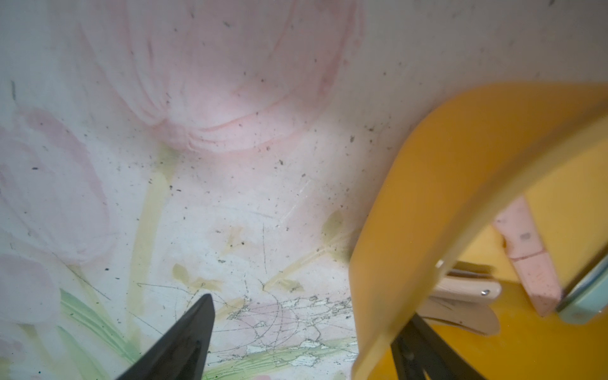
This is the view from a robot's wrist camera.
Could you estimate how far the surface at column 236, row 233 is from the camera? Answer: 5.3 inches
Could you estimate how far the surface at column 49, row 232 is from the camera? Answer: 5.2 inches
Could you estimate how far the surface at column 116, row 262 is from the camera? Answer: 5.8 inches
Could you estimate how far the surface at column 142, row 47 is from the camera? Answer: 3.5 inches
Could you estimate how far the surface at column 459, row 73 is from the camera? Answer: 3.7 inches
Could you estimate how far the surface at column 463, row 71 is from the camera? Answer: 3.7 inches
